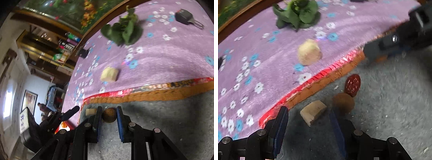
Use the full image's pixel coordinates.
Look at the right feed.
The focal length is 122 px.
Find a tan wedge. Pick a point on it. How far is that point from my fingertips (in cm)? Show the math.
Where the fingertips would meet: pixel (308, 113), depth: about 13.1 cm
Tan wedge: pixel (313, 112), depth: about 12.9 cm
Ahead = object depth - fingertip depth = 12.9 - 13.1 = -0.2 cm
Right of the fingertips: about 0.5 cm
Down from the fingertips: about -0.1 cm
Total distance = sqrt(ahead^2 + right^2 + down^2) = sqrt((-0.2)^2 + 0.5^2 + (-0.1)^2) = 0.5 cm
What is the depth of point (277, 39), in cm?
28.8
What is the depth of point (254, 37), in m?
0.35
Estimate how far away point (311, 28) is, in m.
0.27
